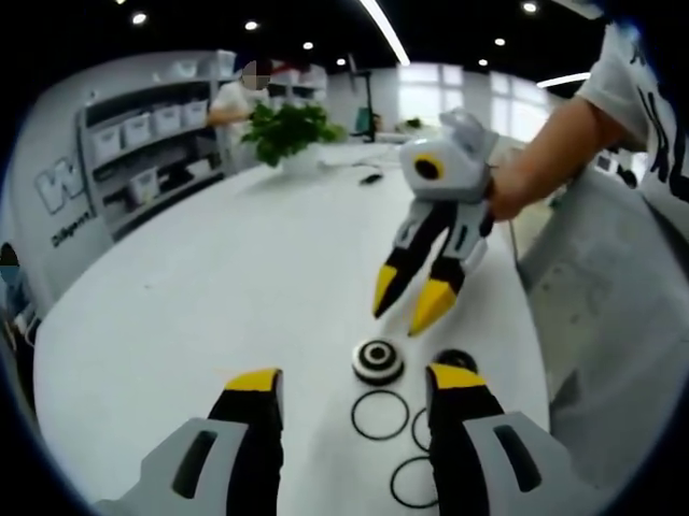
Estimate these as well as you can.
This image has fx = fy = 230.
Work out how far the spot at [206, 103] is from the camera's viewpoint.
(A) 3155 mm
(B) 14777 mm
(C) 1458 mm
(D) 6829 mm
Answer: (C)
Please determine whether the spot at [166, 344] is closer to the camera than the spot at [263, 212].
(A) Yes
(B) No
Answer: (A)
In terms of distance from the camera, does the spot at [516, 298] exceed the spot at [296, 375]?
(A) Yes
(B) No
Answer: (A)
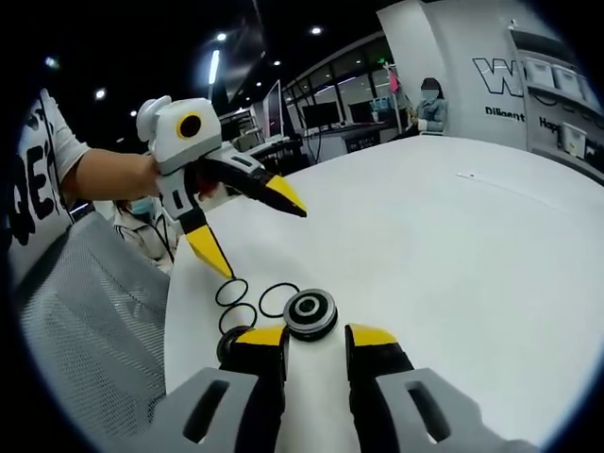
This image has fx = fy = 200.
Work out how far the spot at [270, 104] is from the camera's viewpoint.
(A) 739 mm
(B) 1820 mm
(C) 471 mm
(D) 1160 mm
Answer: (A)
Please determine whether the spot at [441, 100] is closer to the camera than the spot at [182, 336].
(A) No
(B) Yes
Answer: (A)
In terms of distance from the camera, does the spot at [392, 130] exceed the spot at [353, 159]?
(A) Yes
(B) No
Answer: (A)
